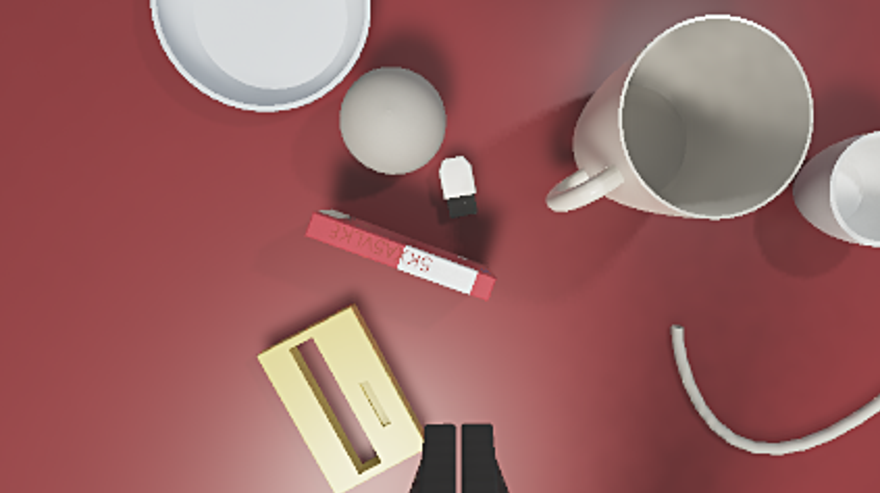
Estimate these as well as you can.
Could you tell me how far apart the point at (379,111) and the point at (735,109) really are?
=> Approximately 18.4 cm
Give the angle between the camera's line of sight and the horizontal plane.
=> Approximately 85 deg
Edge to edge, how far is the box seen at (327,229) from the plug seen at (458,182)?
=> Approximately 2.0 cm
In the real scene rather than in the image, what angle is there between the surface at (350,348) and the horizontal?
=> Approximately 0 deg
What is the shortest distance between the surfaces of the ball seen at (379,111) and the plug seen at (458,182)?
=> Approximately 1.0 cm
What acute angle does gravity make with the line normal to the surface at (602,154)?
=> Approximately 88 deg
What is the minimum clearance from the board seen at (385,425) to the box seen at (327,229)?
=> Approximately 3.6 cm
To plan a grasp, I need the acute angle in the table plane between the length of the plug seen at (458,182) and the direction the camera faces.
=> Approximately 9 deg
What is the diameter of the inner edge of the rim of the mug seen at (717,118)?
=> Approximately 8.3 cm
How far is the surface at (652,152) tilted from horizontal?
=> Approximately 0 deg
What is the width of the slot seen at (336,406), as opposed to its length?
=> Approximately 1.5 cm
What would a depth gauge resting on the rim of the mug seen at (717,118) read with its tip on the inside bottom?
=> Approximately 9.8 cm
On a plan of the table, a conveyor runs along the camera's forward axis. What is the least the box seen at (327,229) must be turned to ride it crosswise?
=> Approximately 20 deg
